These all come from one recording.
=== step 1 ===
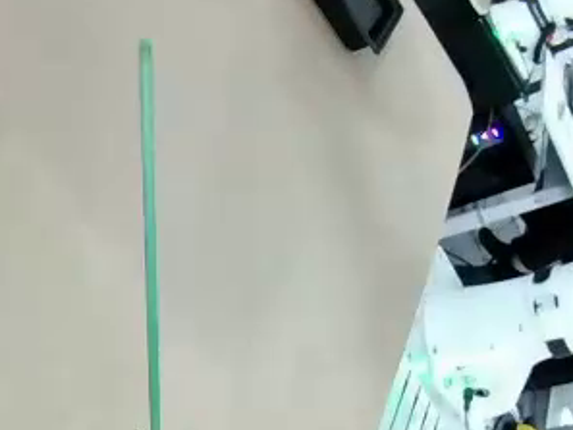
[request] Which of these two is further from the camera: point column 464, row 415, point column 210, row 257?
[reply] point column 464, row 415
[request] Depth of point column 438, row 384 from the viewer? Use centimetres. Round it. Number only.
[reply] 88
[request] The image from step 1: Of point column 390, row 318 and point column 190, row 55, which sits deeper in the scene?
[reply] point column 390, row 318
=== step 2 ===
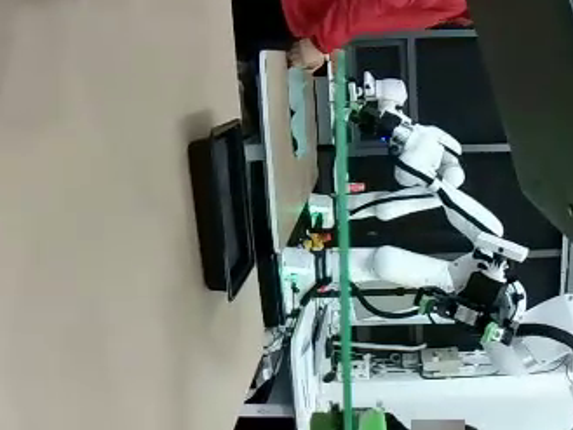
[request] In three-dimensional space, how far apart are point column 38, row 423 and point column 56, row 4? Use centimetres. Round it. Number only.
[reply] 26
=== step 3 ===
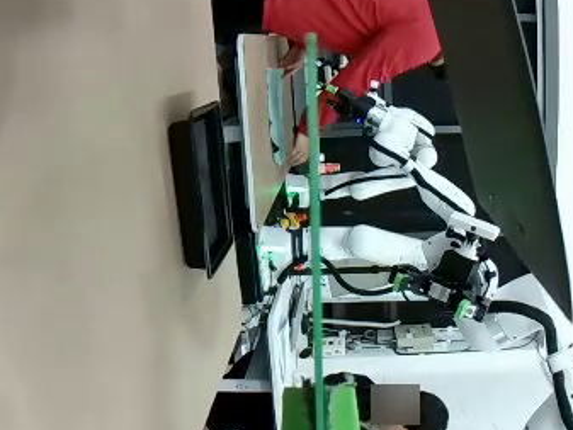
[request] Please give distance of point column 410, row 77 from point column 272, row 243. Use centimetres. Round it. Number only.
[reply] 300
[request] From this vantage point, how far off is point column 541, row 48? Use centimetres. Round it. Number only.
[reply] 435
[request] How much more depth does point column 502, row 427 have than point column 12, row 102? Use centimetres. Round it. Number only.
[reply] 363
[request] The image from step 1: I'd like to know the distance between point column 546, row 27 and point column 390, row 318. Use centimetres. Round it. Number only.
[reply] 147
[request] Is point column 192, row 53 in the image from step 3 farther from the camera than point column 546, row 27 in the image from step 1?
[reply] no
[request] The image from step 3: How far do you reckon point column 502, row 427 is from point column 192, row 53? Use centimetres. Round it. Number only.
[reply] 399
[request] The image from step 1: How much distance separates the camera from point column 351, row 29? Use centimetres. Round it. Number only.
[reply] 66
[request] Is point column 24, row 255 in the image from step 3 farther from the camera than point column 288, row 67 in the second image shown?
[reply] no
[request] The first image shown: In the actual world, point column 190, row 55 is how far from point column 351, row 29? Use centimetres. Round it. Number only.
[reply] 24
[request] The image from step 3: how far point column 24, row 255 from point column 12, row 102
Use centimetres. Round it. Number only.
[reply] 9
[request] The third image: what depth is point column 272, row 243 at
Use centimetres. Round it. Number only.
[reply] 198
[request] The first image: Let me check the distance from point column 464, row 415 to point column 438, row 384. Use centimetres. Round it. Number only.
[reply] 6
